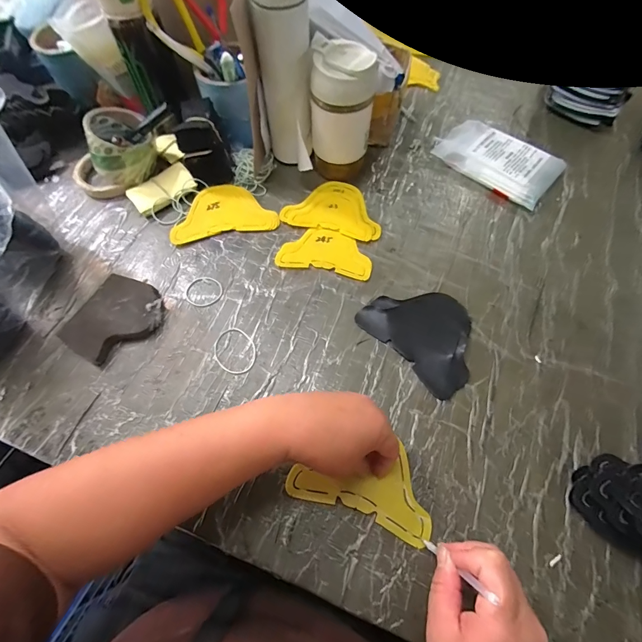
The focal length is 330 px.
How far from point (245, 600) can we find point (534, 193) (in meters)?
0.606

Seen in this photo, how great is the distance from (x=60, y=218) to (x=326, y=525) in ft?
1.791

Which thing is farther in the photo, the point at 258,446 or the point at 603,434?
the point at 603,434

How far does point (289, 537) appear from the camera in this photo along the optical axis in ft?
1.041

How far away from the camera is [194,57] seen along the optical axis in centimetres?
44.7

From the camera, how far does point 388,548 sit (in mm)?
313

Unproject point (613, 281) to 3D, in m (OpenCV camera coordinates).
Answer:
(0.379, -0.051, 0.434)

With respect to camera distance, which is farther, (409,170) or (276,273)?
(409,170)

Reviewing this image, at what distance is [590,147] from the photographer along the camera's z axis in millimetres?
534

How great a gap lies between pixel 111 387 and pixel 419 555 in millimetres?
366

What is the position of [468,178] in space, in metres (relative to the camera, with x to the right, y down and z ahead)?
(0.226, -0.219, 0.514)

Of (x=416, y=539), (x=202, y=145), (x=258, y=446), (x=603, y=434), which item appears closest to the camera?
(x=258, y=446)

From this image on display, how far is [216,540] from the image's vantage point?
0.313m

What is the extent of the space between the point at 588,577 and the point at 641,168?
57.1 cm

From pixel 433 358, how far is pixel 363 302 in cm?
11.0

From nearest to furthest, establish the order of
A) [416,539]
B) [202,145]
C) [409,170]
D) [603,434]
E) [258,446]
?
[258,446], [416,539], [603,434], [202,145], [409,170]

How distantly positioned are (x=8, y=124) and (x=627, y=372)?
91.6 centimetres

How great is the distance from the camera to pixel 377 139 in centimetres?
53.6

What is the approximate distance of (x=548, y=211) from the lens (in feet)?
1.598

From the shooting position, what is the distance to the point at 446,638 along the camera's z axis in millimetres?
226

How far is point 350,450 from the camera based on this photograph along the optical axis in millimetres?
278

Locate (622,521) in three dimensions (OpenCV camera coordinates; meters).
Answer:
(0.261, 0.174, 0.290)
